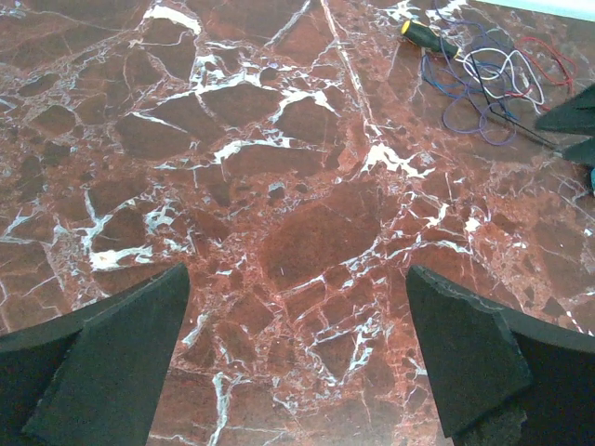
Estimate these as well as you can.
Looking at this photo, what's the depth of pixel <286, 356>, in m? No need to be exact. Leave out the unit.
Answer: 0.32
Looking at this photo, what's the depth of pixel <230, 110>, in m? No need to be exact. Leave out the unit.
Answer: 0.39
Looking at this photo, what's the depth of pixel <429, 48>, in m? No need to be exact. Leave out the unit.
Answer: 0.49
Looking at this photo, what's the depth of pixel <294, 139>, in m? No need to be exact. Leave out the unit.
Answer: 0.40
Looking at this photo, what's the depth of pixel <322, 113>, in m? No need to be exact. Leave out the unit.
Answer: 0.42
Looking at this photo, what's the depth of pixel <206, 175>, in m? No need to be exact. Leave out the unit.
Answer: 0.36
